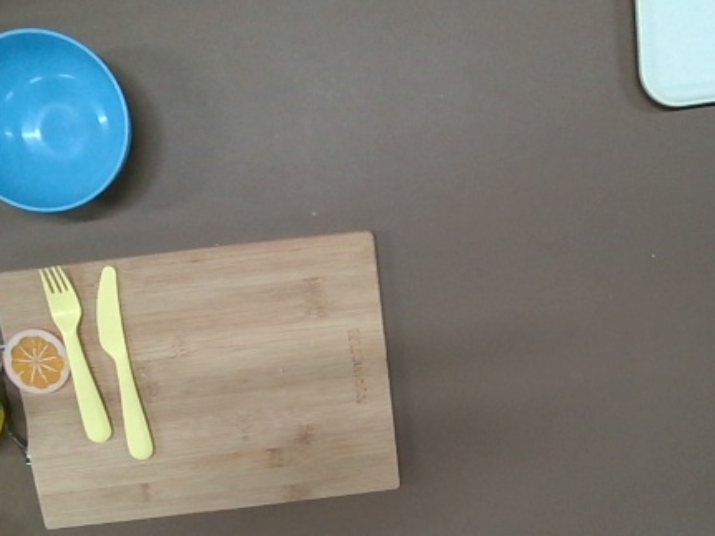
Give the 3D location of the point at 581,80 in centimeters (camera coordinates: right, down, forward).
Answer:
(19.4, -16.1, 56.7)

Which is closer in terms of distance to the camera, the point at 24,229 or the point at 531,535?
the point at 24,229

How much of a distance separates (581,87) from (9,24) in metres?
0.484

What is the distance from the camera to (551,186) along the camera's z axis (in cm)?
57.4

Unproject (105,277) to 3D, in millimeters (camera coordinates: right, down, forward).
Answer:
(-217, 9, 556)

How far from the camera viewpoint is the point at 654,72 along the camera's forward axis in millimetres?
565

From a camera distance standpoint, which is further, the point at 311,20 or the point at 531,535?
the point at 531,535

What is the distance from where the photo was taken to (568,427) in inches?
23.32

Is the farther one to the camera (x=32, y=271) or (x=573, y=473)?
(x=573, y=473)

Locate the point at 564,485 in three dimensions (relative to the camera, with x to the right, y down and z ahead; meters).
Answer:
(0.199, 0.208, 0.597)

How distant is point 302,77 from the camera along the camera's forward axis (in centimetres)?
56.0

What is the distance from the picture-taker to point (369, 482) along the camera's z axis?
1.904 ft

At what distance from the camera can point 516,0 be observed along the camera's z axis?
0.561 m

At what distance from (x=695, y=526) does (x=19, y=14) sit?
770 mm

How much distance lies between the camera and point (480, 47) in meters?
0.563

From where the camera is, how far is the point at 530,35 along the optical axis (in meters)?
0.563

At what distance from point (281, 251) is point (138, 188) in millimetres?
134

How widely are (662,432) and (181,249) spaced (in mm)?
478

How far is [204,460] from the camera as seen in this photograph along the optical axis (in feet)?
1.884

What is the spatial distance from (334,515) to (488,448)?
0.159 m

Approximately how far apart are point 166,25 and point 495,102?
28.4cm
